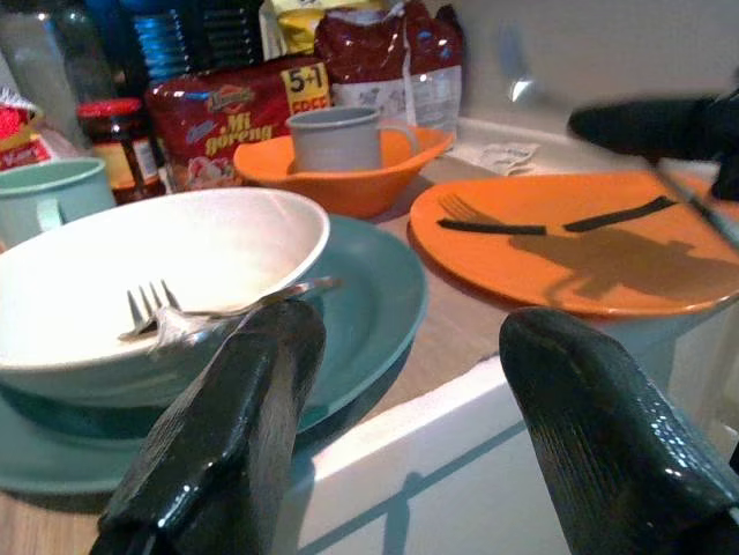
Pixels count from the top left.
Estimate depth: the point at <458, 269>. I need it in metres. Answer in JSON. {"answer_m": 0.283}
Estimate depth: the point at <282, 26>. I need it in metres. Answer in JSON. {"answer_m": 0.551}
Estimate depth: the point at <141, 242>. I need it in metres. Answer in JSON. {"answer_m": 0.263}
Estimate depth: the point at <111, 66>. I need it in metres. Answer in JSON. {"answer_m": 0.507}
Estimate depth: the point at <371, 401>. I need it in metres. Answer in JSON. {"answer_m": 0.206}
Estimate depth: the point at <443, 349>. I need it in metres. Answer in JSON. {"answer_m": 0.234}
